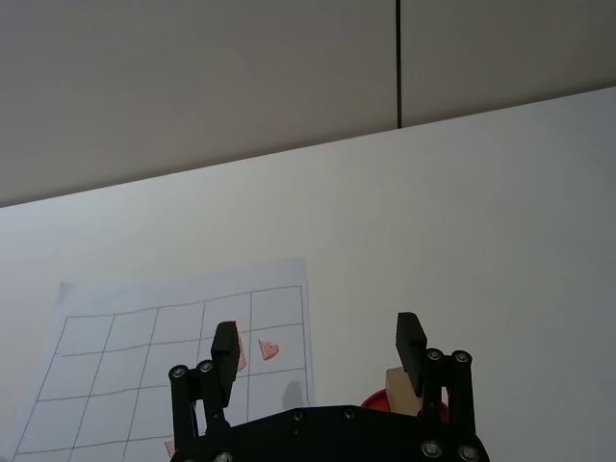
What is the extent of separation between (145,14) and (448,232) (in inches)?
12.00

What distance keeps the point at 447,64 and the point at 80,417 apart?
0.417m

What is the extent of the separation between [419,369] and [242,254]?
0.680ft

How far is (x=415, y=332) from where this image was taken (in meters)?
0.160

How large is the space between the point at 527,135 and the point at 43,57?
0.445m

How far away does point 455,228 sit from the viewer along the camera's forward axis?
12.25 inches

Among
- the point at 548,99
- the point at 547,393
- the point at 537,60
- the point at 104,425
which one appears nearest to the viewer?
the point at 547,393

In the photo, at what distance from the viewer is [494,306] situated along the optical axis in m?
0.265

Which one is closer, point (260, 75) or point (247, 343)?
point (247, 343)

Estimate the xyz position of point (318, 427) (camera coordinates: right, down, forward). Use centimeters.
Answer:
(0.4, 6.1, 11.6)

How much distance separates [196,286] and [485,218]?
0.806ft

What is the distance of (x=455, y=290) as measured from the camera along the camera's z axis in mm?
277

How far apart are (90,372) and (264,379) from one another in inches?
5.17

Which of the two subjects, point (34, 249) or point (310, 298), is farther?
point (34, 249)

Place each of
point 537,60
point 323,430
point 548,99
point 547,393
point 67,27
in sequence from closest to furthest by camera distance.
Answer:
point 323,430 < point 547,393 < point 67,27 < point 537,60 < point 548,99

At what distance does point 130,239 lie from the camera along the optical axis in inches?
14.21

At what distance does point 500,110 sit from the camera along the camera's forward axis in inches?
15.27

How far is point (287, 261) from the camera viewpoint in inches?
12.49

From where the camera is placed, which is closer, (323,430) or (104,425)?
(323,430)

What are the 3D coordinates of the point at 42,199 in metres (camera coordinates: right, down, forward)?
(-0.302, -0.036, 0.431)

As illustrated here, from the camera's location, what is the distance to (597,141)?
0.342 m

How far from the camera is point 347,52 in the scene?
34.2cm

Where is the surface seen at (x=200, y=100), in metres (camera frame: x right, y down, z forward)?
(-0.103, -0.127, 0.367)
